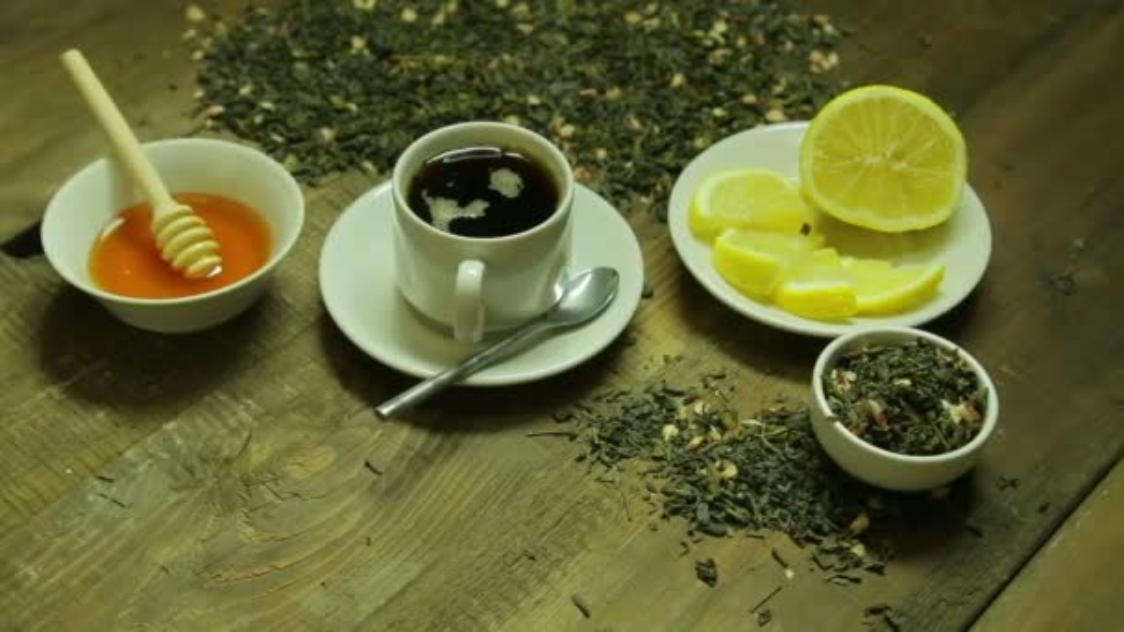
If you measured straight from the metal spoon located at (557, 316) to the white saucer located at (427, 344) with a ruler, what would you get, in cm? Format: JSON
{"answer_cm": 6.0}
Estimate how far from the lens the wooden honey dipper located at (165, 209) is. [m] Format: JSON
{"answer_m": 0.816}
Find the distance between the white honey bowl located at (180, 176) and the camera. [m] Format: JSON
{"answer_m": 0.852}
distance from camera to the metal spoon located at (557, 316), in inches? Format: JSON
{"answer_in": 32.3}
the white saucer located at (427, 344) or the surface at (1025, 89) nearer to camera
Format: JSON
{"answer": "white saucer located at (427, 344)"}
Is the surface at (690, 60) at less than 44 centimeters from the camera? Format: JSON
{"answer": false}
